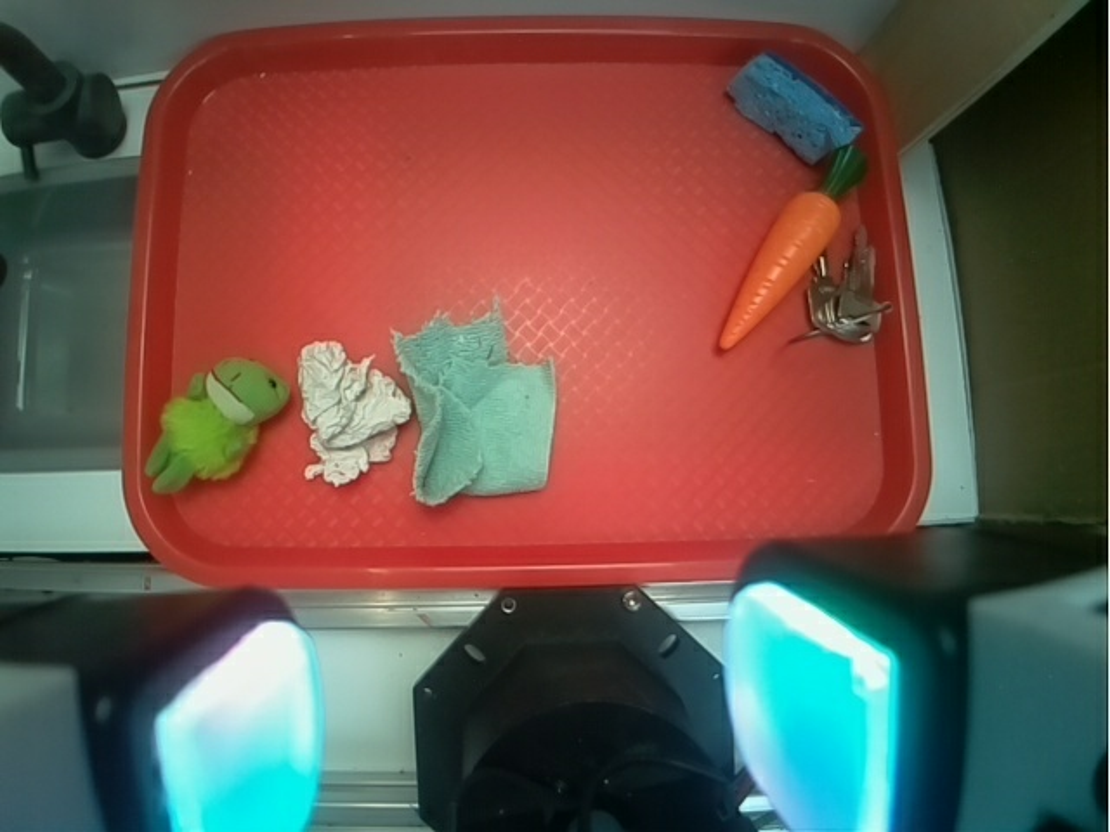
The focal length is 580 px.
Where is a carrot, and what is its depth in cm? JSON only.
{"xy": [781, 269], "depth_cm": 28.7}
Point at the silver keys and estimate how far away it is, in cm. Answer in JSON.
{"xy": [845, 302], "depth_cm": 29.8}
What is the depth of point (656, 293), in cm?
30.7
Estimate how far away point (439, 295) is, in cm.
30.4
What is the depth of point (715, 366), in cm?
30.3
